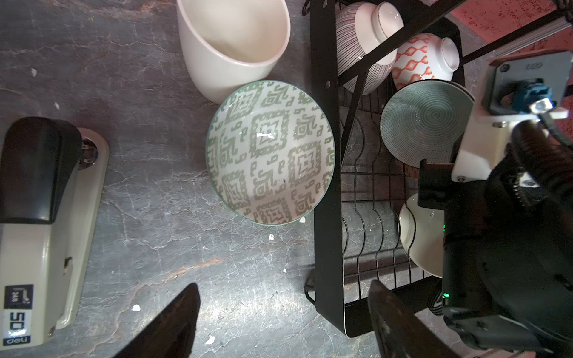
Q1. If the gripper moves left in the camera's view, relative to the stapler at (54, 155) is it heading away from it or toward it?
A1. toward it

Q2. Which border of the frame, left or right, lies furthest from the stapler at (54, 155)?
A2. right

